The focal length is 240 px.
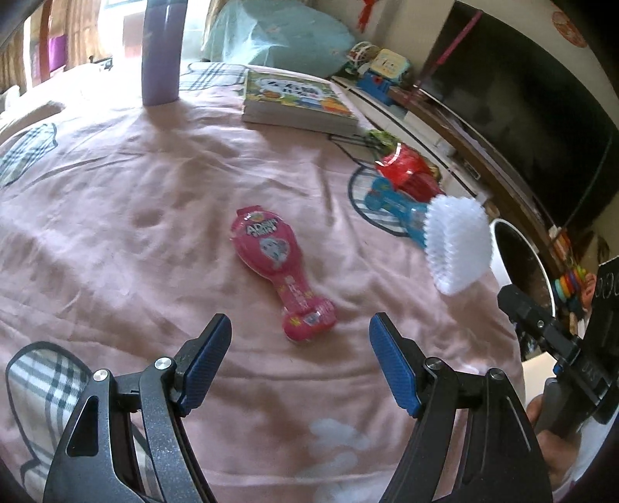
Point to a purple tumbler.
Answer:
(160, 54)

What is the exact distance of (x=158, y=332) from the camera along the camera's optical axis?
11.8cm

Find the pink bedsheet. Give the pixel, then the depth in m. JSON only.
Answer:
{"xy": [155, 216], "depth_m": 0.159}

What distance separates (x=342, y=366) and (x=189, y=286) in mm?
108

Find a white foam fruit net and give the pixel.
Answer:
(457, 244)

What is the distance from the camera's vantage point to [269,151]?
234mm

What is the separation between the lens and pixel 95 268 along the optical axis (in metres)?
0.12

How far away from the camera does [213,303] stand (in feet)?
0.46

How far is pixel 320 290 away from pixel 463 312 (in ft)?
0.49

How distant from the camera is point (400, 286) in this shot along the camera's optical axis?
0.18 meters

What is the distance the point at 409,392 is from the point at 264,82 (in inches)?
15.66

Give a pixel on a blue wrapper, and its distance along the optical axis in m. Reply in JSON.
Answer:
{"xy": [394, 204], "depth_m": 0.215}

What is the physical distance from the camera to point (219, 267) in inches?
6.05

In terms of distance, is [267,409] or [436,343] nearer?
[267,409]

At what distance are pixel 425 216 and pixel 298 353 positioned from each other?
172mm

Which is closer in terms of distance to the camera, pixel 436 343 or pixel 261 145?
pixel 436 343

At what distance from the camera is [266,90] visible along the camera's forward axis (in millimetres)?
275

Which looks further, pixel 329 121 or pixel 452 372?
pixel 329 121

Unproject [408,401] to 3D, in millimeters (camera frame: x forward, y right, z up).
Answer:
(63, 38, -49)

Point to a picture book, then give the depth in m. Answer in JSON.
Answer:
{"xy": [294, 100], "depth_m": 0.272}

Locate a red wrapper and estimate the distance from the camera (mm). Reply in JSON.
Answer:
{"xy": [405, 166], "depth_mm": 213}

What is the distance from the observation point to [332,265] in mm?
176

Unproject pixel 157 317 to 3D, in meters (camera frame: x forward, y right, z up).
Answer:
(0.123, -0.084, -0.037)
